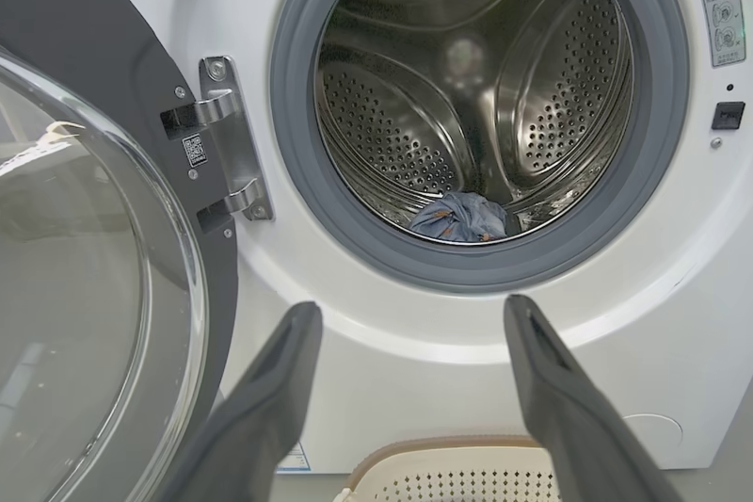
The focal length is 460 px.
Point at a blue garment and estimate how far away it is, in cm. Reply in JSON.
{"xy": [462, 217], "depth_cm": 53.6}
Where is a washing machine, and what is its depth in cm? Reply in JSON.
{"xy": [166, 94], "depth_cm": 28.4}
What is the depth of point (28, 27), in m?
0.205
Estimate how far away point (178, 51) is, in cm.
32.1
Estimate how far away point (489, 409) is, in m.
0.479
